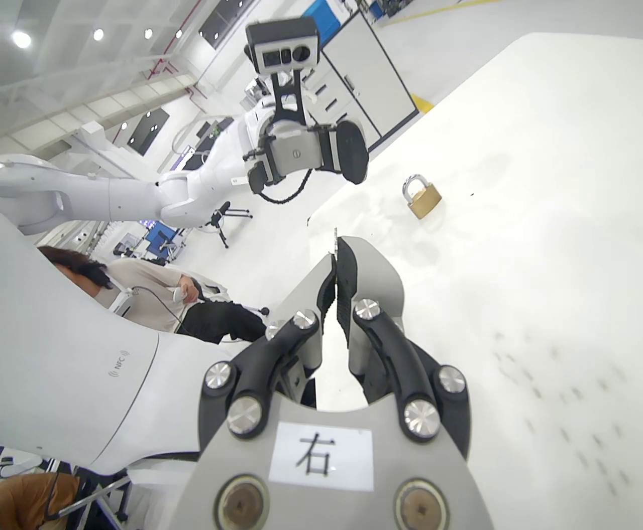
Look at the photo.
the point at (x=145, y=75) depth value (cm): 447.2
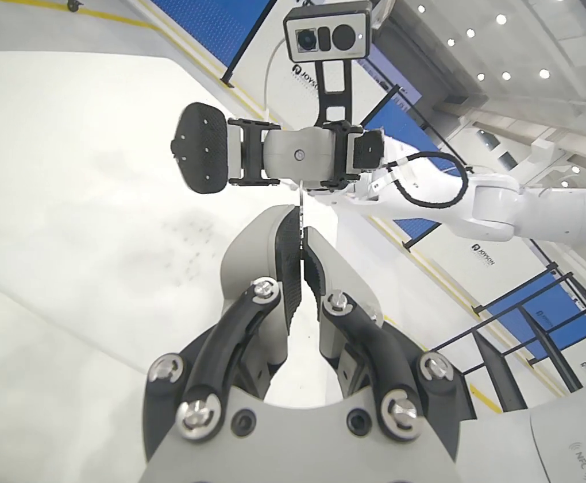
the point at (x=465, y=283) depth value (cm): 365.6
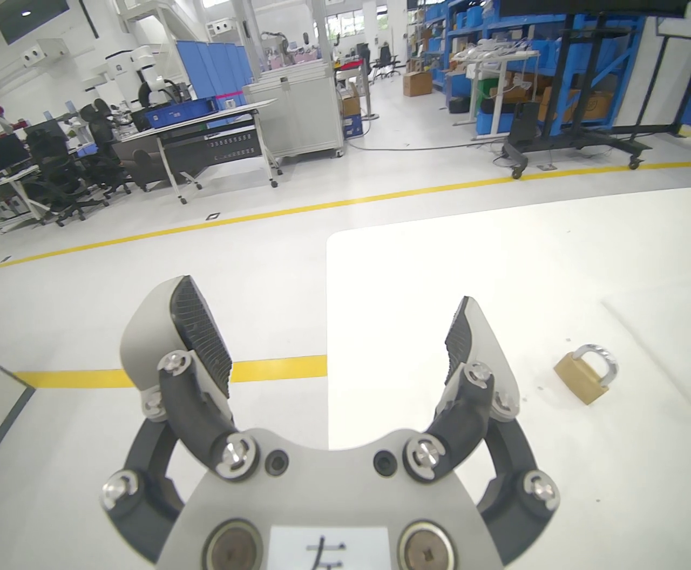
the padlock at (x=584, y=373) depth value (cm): 23.2
